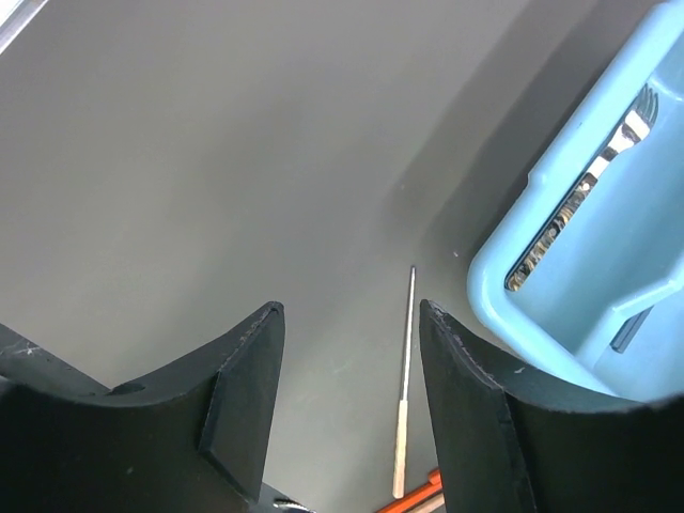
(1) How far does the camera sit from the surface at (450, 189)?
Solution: 32.3cm.
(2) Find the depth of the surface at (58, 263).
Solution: 26.9cm.
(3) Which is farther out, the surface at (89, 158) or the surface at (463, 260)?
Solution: The surface at (463, 260).
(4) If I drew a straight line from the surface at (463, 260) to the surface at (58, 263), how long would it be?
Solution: 28.7cm.
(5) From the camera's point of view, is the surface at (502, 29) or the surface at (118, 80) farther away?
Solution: The surface at (502, 29).
